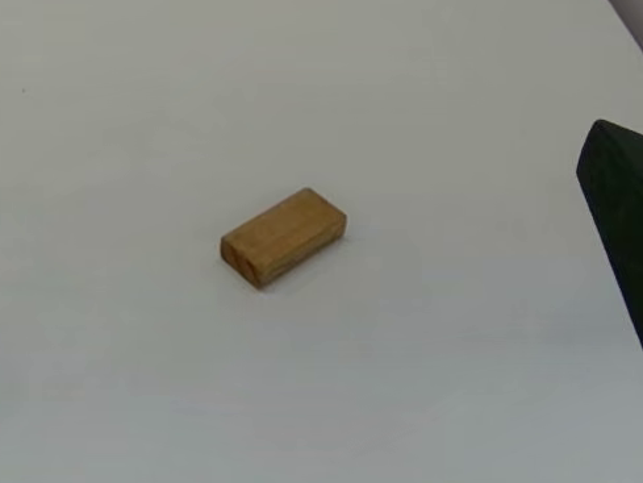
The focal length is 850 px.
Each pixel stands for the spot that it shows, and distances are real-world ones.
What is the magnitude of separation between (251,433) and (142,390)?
5.3cm

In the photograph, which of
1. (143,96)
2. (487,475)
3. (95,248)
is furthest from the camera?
(143,96)

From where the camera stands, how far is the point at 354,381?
0.398 m

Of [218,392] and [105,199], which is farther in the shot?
[105,199]

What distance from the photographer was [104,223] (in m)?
0.450

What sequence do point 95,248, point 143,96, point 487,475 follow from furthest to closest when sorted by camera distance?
1. point 143,96
2. point 95,248
3. point 487,475

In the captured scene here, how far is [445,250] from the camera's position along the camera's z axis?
1.525 ft

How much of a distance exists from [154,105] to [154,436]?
0.241 m

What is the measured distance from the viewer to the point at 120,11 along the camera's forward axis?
61.0cm

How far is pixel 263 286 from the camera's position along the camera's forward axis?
431 mm

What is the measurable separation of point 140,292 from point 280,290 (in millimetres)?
70

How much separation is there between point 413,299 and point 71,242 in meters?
0.178

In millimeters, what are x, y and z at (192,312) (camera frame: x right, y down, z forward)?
(-64, 35, 414)

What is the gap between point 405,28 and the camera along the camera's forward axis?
62.8 centimetres

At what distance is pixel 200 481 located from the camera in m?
0.352

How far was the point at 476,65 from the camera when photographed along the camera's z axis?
1.971ft

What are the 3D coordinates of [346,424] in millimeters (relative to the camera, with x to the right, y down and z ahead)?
(9, 79, 380)

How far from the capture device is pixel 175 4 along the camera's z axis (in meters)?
0.623

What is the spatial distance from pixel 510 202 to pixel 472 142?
55 mm

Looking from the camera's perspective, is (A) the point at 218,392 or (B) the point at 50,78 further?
(B) the point at 50,78

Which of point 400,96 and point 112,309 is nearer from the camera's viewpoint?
point 112,309

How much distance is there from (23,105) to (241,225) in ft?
0.610

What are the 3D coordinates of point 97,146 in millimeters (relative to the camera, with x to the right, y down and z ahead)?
(-135, -57, 495)
